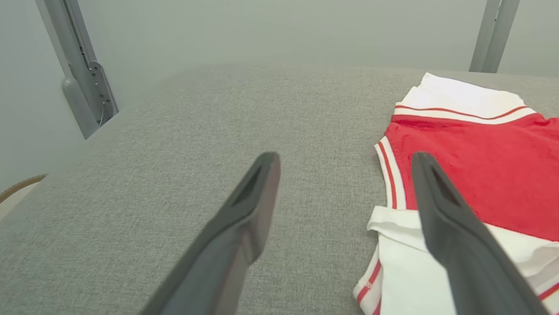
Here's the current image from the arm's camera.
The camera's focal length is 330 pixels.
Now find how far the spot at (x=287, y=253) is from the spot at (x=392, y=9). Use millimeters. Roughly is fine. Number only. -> 675
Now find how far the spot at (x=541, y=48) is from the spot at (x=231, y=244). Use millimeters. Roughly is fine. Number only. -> 930
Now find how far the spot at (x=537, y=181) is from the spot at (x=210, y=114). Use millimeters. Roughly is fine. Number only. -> 339
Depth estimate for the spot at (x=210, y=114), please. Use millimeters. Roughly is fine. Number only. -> 397
